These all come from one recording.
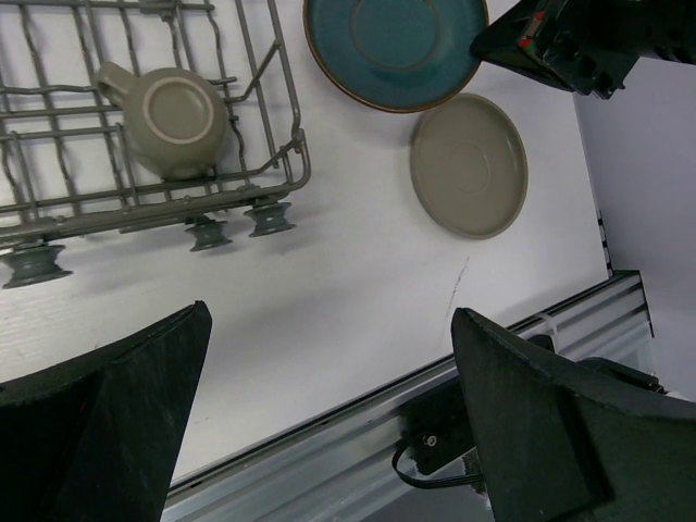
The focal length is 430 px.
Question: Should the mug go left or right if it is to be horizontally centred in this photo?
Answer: Right.

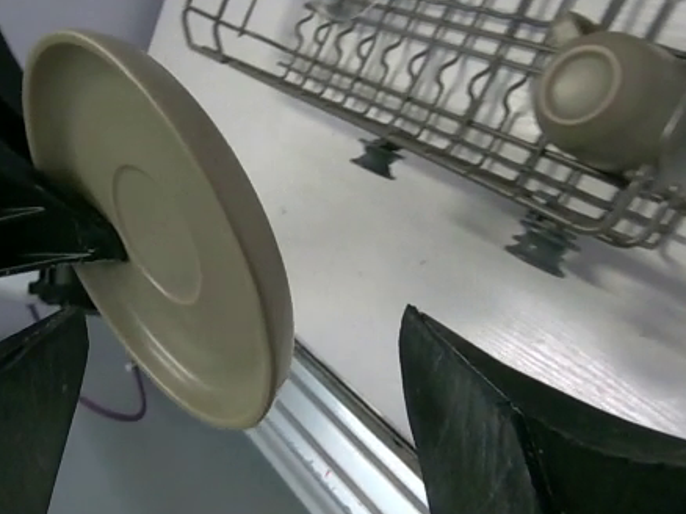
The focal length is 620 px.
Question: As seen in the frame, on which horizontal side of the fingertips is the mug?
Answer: Right.

